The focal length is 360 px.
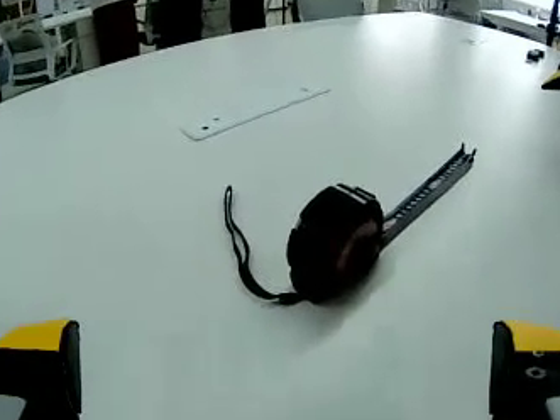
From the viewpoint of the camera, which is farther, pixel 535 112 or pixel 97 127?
pixel 535 112

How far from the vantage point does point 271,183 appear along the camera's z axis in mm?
423

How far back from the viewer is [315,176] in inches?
17.10

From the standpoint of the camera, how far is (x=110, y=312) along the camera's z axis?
10.93 inches

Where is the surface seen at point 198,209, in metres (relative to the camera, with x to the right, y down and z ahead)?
(-0.090, 0.000, 0.389)

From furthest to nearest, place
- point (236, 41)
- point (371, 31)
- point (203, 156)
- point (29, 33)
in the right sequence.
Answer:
point (29, 33) → point (371, 31) → point (236, 41) → point (203, 156)

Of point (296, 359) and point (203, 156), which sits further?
point (203, 156)

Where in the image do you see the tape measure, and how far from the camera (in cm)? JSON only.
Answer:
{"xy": [337, 239], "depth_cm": 25.7}

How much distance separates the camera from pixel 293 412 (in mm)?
218

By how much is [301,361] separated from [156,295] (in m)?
0.14

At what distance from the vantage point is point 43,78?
7.114ft

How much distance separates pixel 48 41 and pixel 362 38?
7.432ft

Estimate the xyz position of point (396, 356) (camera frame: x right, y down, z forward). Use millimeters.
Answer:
(87, 114, 247)

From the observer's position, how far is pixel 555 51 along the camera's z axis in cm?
125.8

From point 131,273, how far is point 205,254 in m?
0.07

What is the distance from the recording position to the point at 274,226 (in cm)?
36.6

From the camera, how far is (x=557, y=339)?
0.08 meters

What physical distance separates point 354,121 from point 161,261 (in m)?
0.38
